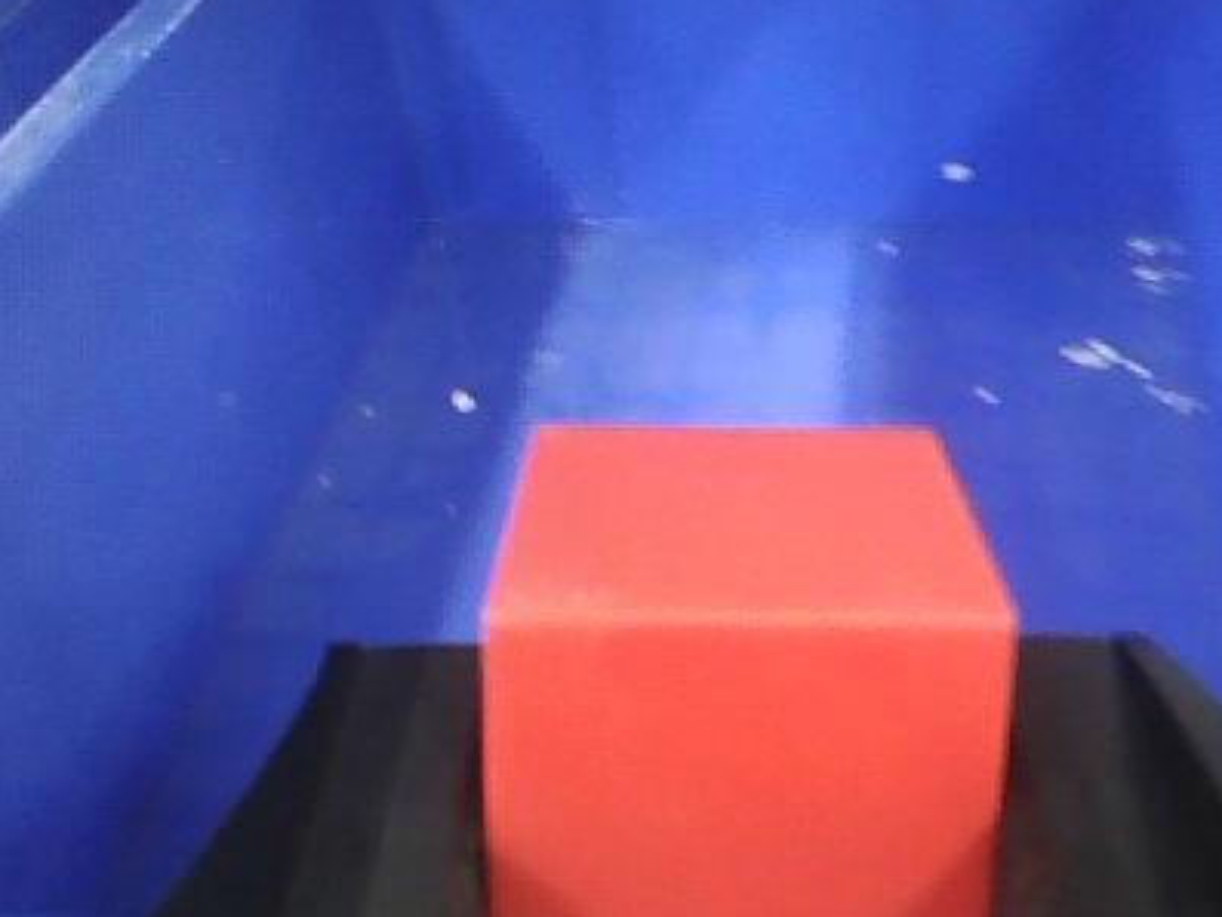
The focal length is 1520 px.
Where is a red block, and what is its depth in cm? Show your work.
Location: (752, 647)
Endpoints: (487, 738), (1004, 738)
Span in pixels = 1004 - 487 = 517 px
Physical span: about 3.4 cm
Depth = focal length * physical span / span in pixels = 1520 * 3.4 / 517 = 10.0 cm
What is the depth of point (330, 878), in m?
0.088
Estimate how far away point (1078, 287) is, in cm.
60.2
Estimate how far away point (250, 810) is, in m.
0.093
